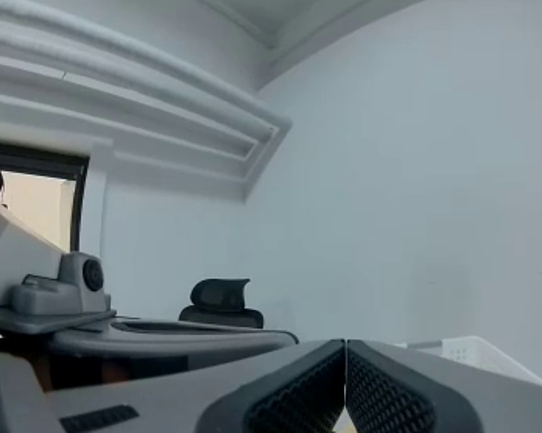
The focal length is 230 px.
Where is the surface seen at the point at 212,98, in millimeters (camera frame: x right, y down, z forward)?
(-354, -651, 1307)

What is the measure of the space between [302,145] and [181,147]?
2.576ft

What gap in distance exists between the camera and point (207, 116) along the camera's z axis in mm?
1371

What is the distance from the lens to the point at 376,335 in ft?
3.025

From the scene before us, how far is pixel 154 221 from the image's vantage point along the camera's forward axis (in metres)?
1.426

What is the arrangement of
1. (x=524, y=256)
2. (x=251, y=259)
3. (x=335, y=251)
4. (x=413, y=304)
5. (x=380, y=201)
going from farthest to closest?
1. (x=251, y=259)
2. (x=335, y=251)
3. (x=380, y=201)
4. (x=413, y=304)
5. (x=524, y=256)

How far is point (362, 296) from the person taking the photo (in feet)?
3.275

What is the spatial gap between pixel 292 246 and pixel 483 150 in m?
1.082

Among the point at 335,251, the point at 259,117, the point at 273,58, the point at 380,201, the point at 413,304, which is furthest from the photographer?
the point at 273,58

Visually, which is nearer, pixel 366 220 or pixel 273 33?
pixel 366 220

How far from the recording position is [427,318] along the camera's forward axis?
753 millimetres

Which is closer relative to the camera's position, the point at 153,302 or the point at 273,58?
the point at 153,302

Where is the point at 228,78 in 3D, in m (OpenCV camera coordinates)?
(-0.366, -1.017, 1.697)

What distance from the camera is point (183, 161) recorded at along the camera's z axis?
1554 millimetres

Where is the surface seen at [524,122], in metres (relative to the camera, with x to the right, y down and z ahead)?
(0.904, -0.379, 0.509)

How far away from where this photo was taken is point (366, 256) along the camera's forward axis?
3.274 feet

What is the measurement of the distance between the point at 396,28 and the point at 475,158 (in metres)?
0.877

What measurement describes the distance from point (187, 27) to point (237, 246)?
1.638m

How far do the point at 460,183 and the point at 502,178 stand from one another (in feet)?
0.544

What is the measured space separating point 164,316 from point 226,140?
3.938 ft

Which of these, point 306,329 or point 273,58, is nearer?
point 306,329

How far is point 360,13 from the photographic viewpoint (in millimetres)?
1278

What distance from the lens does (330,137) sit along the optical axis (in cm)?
121.7
